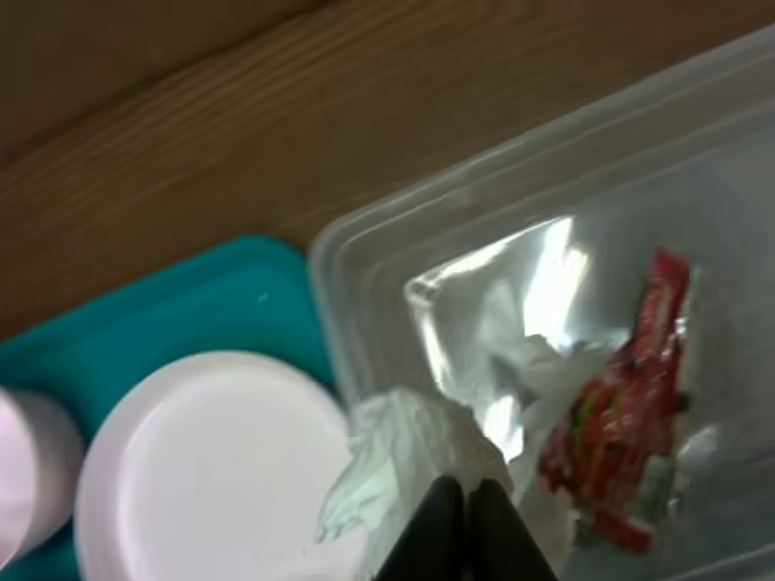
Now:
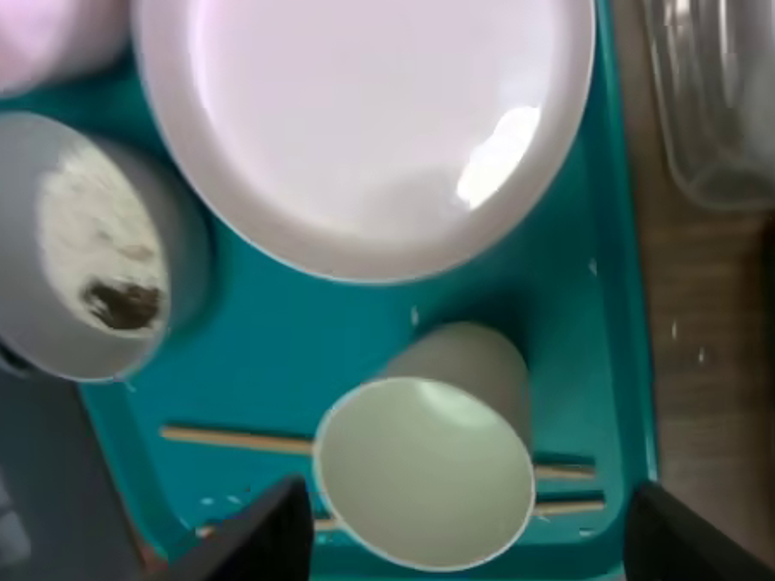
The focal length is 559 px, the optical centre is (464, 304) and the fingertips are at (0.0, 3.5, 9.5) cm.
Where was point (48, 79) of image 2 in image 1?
[10, 561]
